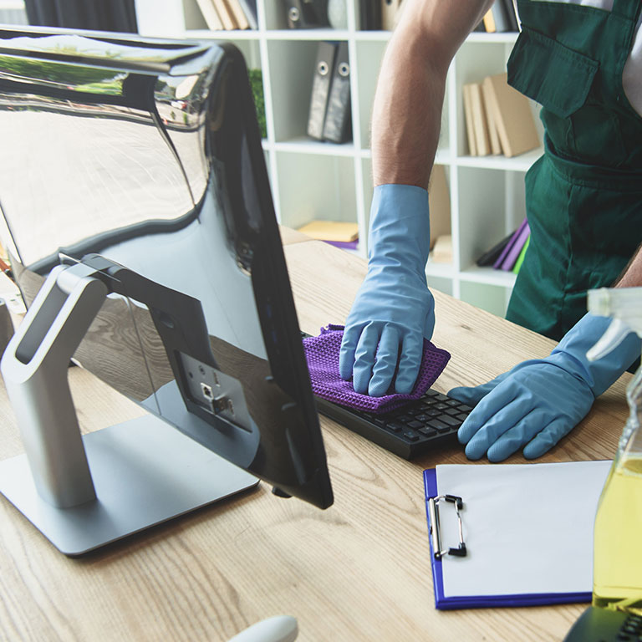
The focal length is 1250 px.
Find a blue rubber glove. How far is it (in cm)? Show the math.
Pixel: (390, 296)
Opposite edges: (377, 395), (405, 185)
Span in pixels = sqrt((405 - 377)**2 + (395 - 185)**2) = 212 px
Physical span ~ 25.2 cm
Distance = focal length * physical span / span in pixels = 1250 * 25.2 / 212 = 148.6 cm
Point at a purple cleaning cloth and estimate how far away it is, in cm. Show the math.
Pixel: (344, 389)
Opposite edges: (307, 363), (433, 382)
Span in pixels = sqrt((433 - 307)**2 + (382 - 363)**2) = 127 px
Physical span ~ 13.9 cm
Distance = focal length * physical span / span in pixels = 1250 * 13.9 / 127 = 136.8 cm
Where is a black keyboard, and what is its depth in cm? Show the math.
Pixel: (403, 423)
Opposite edges: (319, 411), (460, 426)
Span in pixels = sqrt((460 - 319)**2 + (426 - 411)**2) = 142 px
Physical span ~ 14.3 cm
Distance = focal length * physical span / span in pixels = 1250 * 14.3 / 142 = 125.9 cm
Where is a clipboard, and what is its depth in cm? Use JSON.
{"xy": [577, 595], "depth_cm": 101.5}
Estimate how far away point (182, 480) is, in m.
1.181
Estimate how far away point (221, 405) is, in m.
1.053
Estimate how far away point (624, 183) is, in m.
1.614
